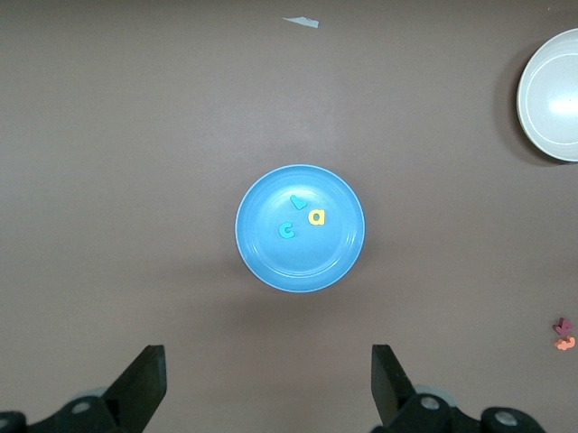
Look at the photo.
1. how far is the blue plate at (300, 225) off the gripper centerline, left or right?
right by 0.9 in
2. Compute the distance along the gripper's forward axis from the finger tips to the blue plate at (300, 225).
15.5 in
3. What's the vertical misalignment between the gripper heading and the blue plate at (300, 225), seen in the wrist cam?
up by 0.8 in
